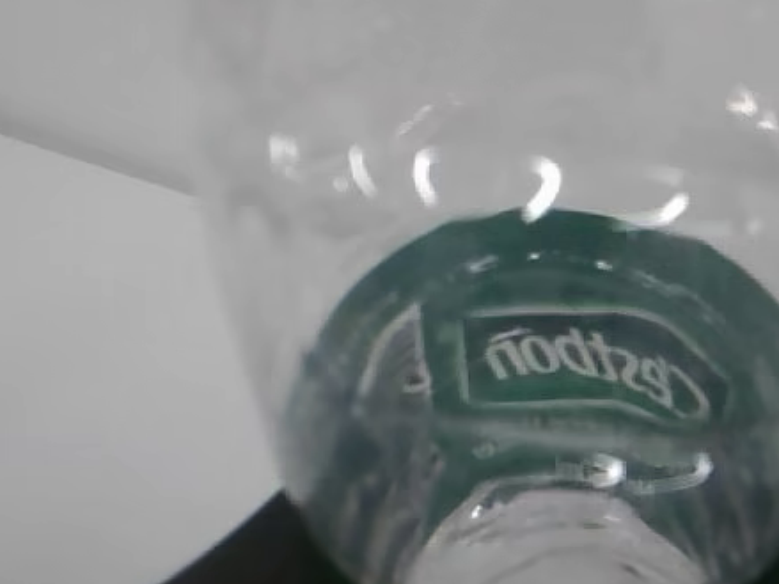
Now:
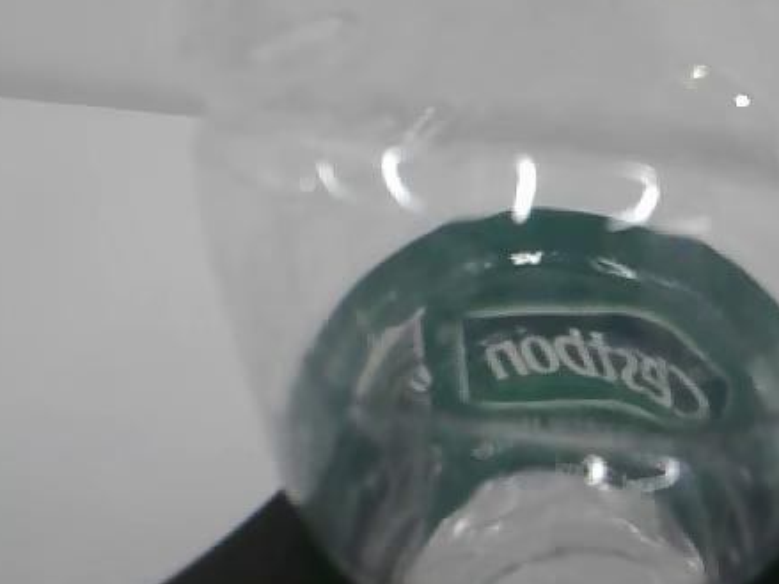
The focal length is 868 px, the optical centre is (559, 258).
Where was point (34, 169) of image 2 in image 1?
[143, 253]
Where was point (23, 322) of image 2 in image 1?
[129, 381]
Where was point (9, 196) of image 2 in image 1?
[122, 273]
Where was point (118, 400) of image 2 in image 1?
[195, 456]
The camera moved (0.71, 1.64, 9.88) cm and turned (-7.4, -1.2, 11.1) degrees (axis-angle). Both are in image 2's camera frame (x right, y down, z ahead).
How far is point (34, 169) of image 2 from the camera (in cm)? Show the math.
In image 1: (143, 253)
Lens distortion: small
Corrected for the turn = (143, 253) rotated by (7.4, 1.2, -11.1) degrees = (160, 220)
Shift in x = 160 - 34 = 126 px
Pixels from centre = 160 - 559 = -399 px
Depth = (focal length * move right - pixels from centre * move ahead) / shift = (868 * 0.71 - (-399) * 9.88) / 126 = (616.28 - (-3942.12)) / 126 = 4558.4 / 126 = 36.2 cm
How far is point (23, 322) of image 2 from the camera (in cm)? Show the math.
In image 1: (129, 381)
Lens distortion: small
Corrected for the turn = (129, 381) rotated by (7.4, 1.2, -11.1) degrees = (178, 345)
Shift in x = 178 - 23 = 155 px
Pixels from centre = 178 - 559 = -381 px
Depth = (focal length * move right - pixels from centre * move ahead) / shift = (868 * 0.71 - (-381) * 9.88) / 155 = (616.28 - (-3764.28)) / 155 = 4380.56 / 155 = 28.3 cm
